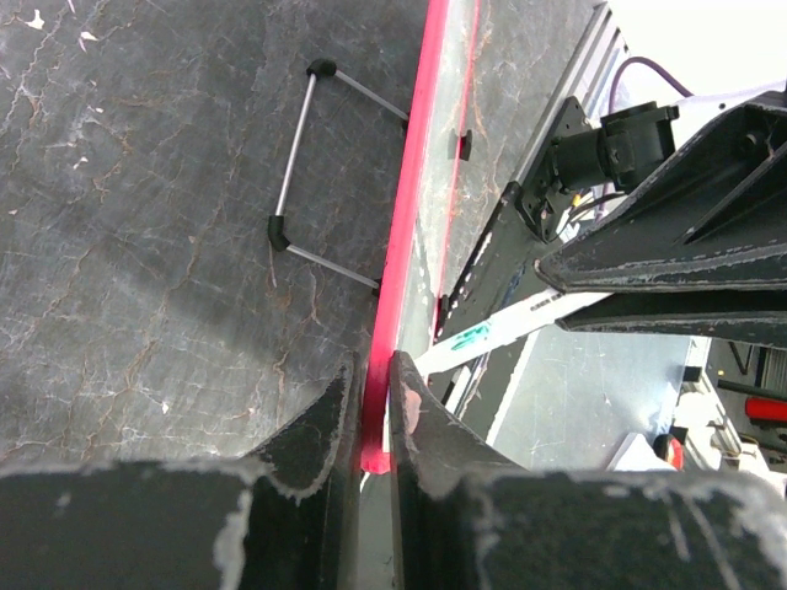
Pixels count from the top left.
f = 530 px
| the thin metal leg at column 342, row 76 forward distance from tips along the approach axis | 33 centimeters |
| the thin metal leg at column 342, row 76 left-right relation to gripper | Left |
